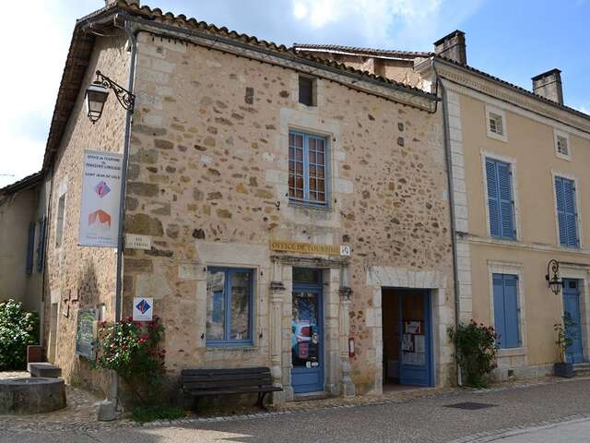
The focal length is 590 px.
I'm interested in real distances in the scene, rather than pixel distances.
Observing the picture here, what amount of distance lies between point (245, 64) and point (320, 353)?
4330mm

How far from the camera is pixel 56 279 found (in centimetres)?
1127

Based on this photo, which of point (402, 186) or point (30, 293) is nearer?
point (402, 186)

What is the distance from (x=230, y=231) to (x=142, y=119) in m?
1.82

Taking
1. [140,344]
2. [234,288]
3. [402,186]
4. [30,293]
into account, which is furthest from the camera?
[30,293]

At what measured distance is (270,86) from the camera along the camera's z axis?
339 inches

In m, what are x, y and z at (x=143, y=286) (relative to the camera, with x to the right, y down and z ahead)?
(-1.82, 0.78, 7.04)

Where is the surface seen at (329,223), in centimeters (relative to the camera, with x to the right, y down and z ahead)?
(52, 3, 882)

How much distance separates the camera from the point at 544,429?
252 inches

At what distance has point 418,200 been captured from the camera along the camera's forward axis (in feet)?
33.0

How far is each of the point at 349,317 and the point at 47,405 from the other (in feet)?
13.9

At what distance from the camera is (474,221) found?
426 inches

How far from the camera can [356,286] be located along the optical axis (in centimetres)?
895

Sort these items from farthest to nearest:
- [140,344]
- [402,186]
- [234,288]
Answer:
[402,186]
[234,288]
[140,344]

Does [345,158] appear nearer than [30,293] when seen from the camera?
Yes

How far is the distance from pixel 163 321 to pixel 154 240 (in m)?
0.99

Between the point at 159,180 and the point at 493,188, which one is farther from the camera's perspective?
the point at 493,188

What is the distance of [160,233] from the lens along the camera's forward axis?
287 inches

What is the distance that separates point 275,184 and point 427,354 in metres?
4.12

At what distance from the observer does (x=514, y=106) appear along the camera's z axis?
1215cm

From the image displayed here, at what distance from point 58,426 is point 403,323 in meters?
6.14

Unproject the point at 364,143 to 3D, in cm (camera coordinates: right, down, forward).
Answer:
(113, -126, 951)

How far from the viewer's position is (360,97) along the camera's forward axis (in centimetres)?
962
